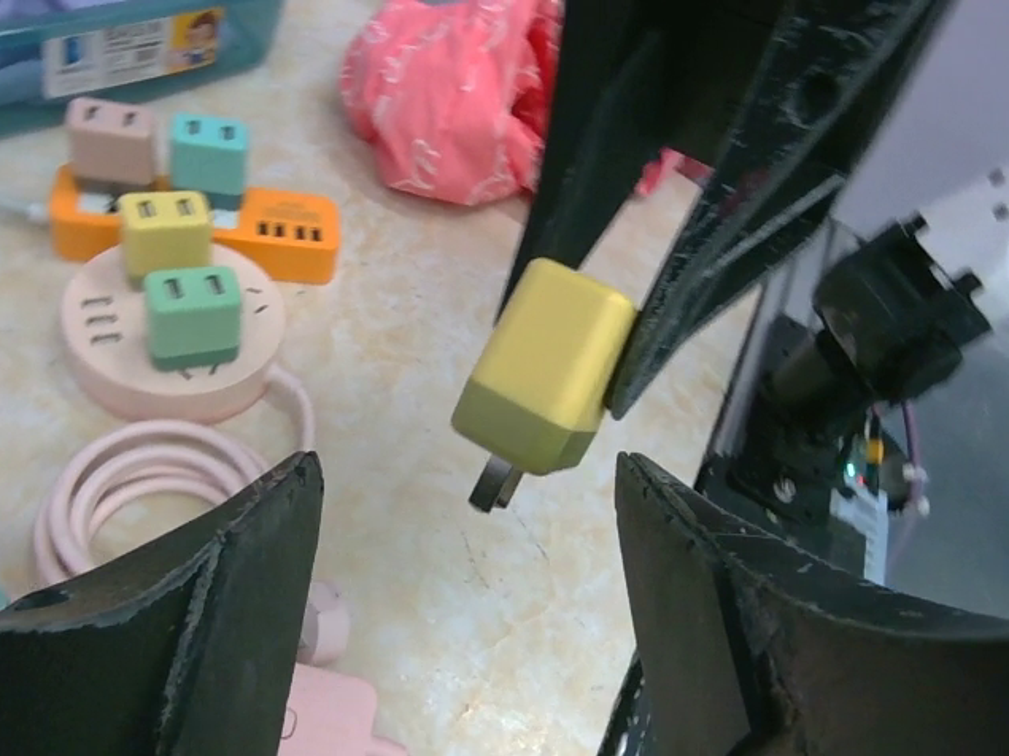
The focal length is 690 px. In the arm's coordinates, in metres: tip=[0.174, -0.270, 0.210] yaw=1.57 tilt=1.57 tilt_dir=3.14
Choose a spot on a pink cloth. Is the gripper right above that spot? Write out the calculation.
Pink cloth: at (453, 59)
Where the gripper would land: (354, 686)
Error right in the image ≈ 0.016 m
Error up in the image ≈ 0.380 m
Image right, in the arm's axes = (cos(yaw), sin(yaw)) = (cos(1.57), sin(1.57)) = (0.001, 1.000)
Image up, in the arm's axes = (-sin(yaw), cos(yaw)) = (-1.000, 0.001)
Move = error right · image right + error up · image up = 0.016 · (0.001, 1.000) + 0.380 · (-1.000, 0.001) = (-0.380, 0.016) m
New position = tip + move = (0.174, -0.270) + (-0.380, 0.016) = (-0.206, -0.254) m
Distance to move = √((-0.380)² + 0.016²) = 0.380 m
Lined up (within 0.02 m)? 0.380 ≥ 0.02, so no
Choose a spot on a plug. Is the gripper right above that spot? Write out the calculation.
Plug: at (191, 294)
Where the gripper would land: (354, 686)
Error right in the image ≈ -0.095 m
Error up in the image ≈ 0.145 m
Image right, in the arm's axes = (cos(yaw), sin(yaw)) = (cos(1.57), sin(1.57)) = (0.001, 1.000)
Image up, in the arm's axes = (-sin(yaw), cos(yaw)) = (-1.000, 0.001)
Move = error right · image right + error up · image up = -0.095 · (0.001, 1.000) + 0.145 · (-1.000, 0.001) = (-0.145, -0.095) m
New position = tip + move = (0.174, -0.270) + (-0.145, -0.095) = (0.029, -0.365) m
Distance to move = √((-0.145)² + (-0.095)²) = 0.173 m
Lined up (within 0.02 m)? 0.173 ≥ 0.02, so no
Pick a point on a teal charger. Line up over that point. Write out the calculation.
Teal charger: at (210, 138)
Where the gripper would land: (354, 686)
Error right in the image ≈ -0.113 m
Error up in the image ≈ 0.256 m
Image right, in the arm's axes = (cos(yaw), sin(yaw)) = (cos(1.57), sin(1.57)) = (0.001, 1.000)
Image up, in the arm's axes = (-sin(yaw), cos(yaw)) = (-1.000, 0.001)
Move = error right · image right + error up · image up = -0.113 · (0.001, 1.000) + 0.256 · (-1.000, 0.001) = (-0.256, -0.113) m
New position = tip + move = (0.174, -0.270) + (-0.256, -0.113) = (-0.082, -0.383) m
Distance to move = √((-0.256)² + (-0.113)²) = 0.280 m
Lined up before moving (within 0.02 m)? 0.280 ≥ 0.02, so no
